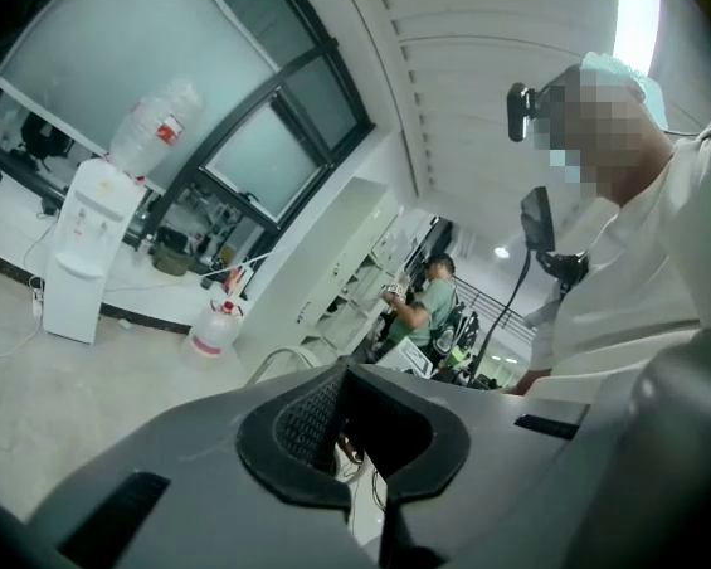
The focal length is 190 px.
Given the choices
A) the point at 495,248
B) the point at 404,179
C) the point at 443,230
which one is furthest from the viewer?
the point at 443,230

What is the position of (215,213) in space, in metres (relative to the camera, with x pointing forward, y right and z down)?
(1.236, -1.120, -0.567)

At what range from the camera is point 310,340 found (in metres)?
1.719

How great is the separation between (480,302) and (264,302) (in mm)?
5779

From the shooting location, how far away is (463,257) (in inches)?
225.20

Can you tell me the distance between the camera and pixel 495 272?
514.8 cm

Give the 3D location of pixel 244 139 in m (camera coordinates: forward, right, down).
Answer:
(0.968, -0.748, -1.000)

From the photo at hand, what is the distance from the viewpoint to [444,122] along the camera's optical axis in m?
1.349

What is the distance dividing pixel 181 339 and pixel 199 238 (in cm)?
81.9

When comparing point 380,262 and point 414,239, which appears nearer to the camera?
point 380,262

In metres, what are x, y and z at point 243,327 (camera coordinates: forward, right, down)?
(1.415, -0.924, 0.375)

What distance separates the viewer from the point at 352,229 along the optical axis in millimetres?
1267

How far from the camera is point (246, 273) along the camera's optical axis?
4.329 feet

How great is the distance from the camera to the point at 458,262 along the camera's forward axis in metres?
5.731

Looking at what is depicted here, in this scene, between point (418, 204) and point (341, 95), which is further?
point (418, 204)

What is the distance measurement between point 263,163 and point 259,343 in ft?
4.503

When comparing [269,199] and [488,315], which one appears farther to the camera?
[488,315]

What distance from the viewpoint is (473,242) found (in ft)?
17.085

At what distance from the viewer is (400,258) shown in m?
2.006

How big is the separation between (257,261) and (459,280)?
5.646 meters

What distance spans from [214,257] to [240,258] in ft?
0.805

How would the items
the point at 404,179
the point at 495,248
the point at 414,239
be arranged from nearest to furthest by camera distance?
the point at 404,179
the point at 414,239
the point at 495,248

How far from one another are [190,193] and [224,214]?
33.0cm
